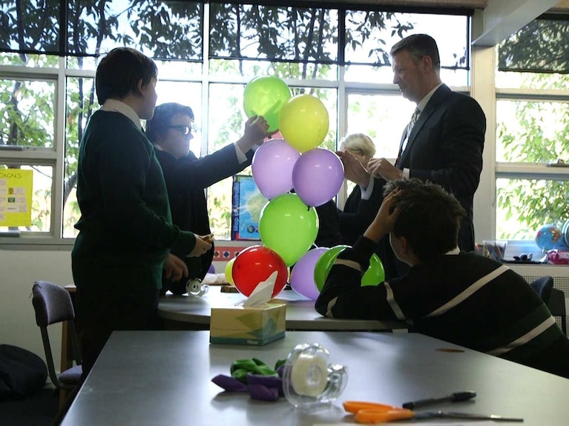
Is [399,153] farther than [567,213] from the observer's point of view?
No

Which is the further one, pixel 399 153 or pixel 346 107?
pixel 346 107

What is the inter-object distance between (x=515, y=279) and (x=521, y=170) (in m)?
3.69

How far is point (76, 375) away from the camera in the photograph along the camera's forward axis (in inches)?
105

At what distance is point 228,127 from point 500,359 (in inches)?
151

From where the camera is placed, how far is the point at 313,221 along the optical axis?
2424mm

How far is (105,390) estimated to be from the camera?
95cm

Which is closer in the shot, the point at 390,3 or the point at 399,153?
the point at 399,153

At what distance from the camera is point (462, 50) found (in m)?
5.17

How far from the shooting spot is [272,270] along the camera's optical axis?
2222mm

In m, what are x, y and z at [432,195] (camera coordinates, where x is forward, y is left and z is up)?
(1.84, -0.40, 0.05)

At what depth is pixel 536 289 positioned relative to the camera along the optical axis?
114 inches

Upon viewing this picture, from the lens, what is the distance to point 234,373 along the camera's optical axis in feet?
3.28

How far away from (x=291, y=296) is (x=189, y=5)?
3.08 m

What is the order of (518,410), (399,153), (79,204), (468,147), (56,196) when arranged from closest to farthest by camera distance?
1. (518,410)
2. (79,204)
3. (468,147)
4. (399,153)
5. (56,196)

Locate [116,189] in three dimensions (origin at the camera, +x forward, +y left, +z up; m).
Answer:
(1.78, 0.43, 0.06)

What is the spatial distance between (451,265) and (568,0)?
163 inches

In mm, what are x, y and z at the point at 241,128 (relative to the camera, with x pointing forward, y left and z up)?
(4955, 309, 609)

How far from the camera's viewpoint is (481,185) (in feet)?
16.7

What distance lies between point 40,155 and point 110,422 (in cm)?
429

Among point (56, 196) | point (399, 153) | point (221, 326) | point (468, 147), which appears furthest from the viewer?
point (56, 196)

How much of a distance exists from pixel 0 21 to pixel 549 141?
13.3 ft

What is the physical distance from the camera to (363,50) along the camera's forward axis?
5.08 metres
